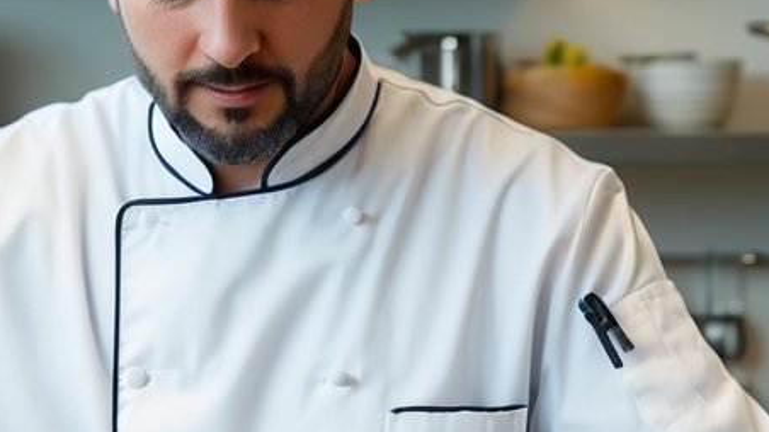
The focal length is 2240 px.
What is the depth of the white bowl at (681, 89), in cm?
318.9
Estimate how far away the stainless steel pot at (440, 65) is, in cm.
312.3
